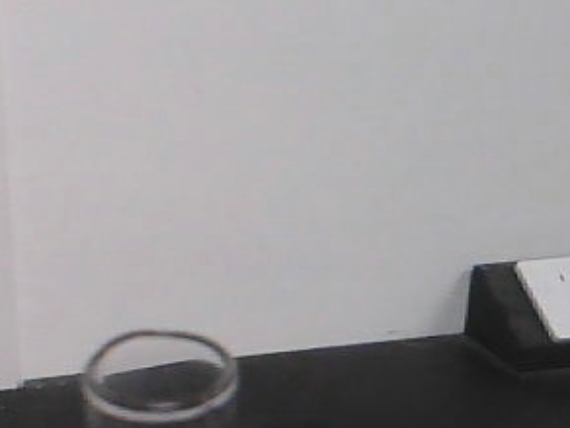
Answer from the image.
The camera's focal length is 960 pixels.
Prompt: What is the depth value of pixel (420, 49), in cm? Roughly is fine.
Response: About 84 cm from the camera.

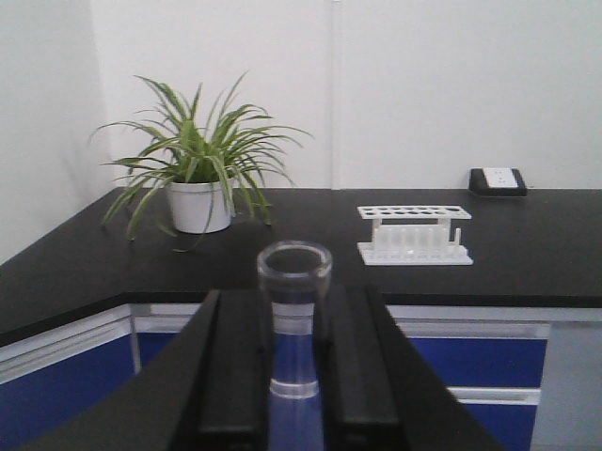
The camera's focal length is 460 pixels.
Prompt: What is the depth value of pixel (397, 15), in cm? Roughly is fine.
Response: About 137 cm from the camera.

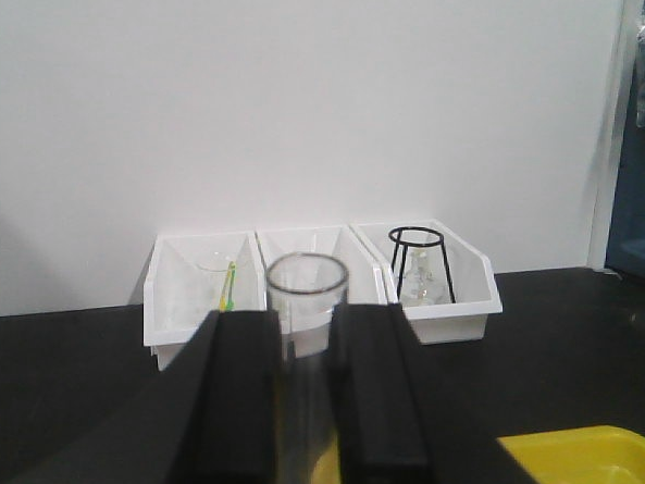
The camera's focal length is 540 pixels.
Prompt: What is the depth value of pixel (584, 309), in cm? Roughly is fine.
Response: About 88 cm from the camera.

